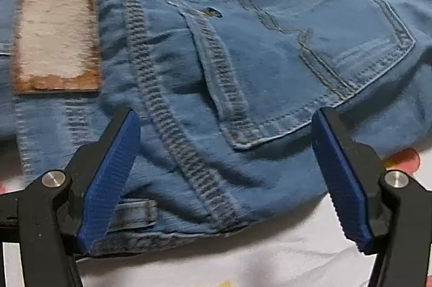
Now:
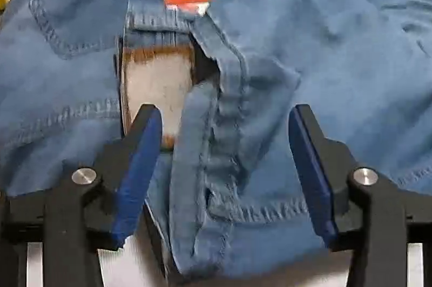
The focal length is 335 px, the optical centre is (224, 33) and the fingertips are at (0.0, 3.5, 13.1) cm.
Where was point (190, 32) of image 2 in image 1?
out of view
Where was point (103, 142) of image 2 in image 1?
out of view
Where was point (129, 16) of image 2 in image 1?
out of view
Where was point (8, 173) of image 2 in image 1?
out of view
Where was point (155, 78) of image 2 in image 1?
[50, 12]
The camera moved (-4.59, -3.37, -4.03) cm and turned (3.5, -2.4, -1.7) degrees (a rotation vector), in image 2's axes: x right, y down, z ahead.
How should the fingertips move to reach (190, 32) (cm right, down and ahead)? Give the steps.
Match in image 1: out of view, so can't triangulate
Depth by eye ≈ 22.9 cm
Right of the camera = (x - centre x) × depth / focal length = (190 - 224) × 22.9 / 335 = -2.3 cm
Down from the camera = (y - centre y) × depth / focal length = (32 - 33) × 22.9 / 335 = -0.1 cm
From the fingertips = (right, down, depth) - fingertips = (-2.3, -0.1, 22.9) - (0.0, 3.5, 13.1) = (-2.3, -3.6, 9.8) cm
Would the fingertips close on that exact spot? no
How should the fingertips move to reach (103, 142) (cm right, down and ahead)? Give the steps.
Match in image 1: out of view, so can't triangulate
Depth by eye ≈ 18.9 cm
Right of the camera ≈ -7.4 cm
Down from the camera ≈ 6.7 cm
From the fingertips = (right, down, depth) - fingertips = (-7.4, 6.7, 18.9) - (0.0, 3.5, 13.1) = (-7.4, 3.2, 5.8) cm
Would the fingertips close on that exact spot? no
